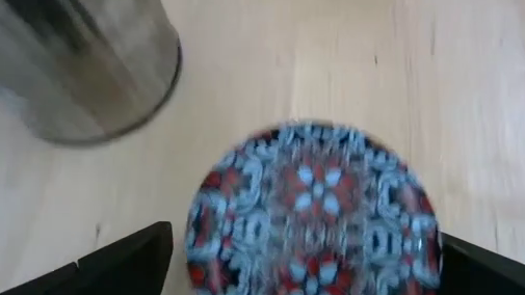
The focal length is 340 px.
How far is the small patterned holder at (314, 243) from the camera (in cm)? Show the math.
Physical size: about 6.0 cm
Edge pixels: (186, 242), (440, 242)
Size in the image = 440 - 186 = 254 px
Depth = focal length * physical size / size in the image = 340 * 6.0 / 254 = 8.0 cm
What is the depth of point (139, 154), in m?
0.14
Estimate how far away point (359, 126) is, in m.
0.13
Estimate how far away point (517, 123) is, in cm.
13.0
